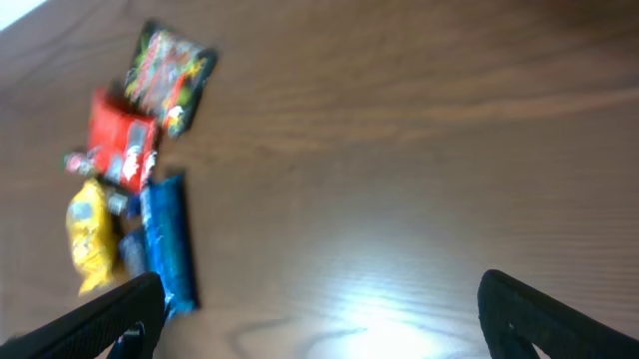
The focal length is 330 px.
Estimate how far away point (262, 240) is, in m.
0.371
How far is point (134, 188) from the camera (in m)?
0.460
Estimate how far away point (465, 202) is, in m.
0.272
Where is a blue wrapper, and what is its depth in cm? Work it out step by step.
Position in the image: (170, 262)
Opposite edges: (161, 182), (175, 314)
Size in the image = √((175 - 161)² + (314 - 182)²) = 133 px
True size ≈ 16.6 cm
Depth = focal length × true size / size in the image = 330 × 16.6 / 133 = 41.2 cm
